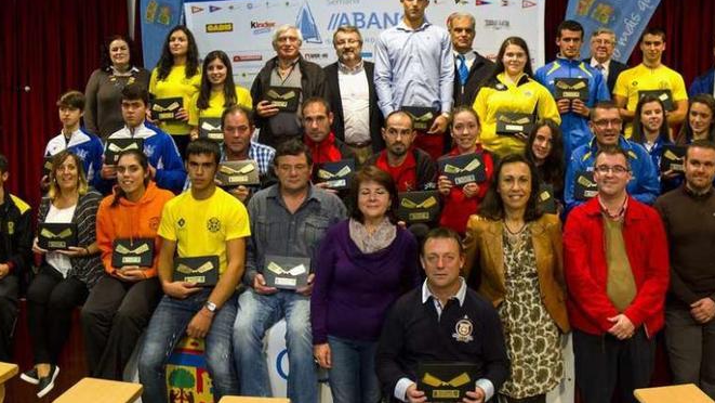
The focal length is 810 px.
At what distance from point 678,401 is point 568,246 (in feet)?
2.96

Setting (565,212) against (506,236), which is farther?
(565,212)

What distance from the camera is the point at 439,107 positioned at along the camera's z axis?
5338 millimetres

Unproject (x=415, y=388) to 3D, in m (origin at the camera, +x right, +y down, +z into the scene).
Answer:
(0.24, 0.75, 3.28)

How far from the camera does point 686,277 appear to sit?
12.6 feet

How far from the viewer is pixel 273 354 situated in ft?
13.1

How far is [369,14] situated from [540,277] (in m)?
4.17

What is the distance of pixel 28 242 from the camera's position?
4.73m

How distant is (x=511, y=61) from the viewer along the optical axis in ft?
16.3

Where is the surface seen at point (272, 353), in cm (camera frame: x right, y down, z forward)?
(-41, 74, 398)

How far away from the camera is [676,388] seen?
9.94 ft

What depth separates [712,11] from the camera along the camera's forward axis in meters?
7.94

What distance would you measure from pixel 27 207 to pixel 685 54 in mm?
6261

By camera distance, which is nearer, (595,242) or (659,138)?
(595,242)

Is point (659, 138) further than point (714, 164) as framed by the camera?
Yes

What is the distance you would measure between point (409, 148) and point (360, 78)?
3.32ft

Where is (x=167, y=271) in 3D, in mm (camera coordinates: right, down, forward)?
(-943, 346, 4094)

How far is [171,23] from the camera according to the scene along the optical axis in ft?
24.4

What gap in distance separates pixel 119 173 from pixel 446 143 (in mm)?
2155

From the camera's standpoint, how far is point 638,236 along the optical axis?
3653 mm

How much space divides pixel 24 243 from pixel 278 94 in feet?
5.55
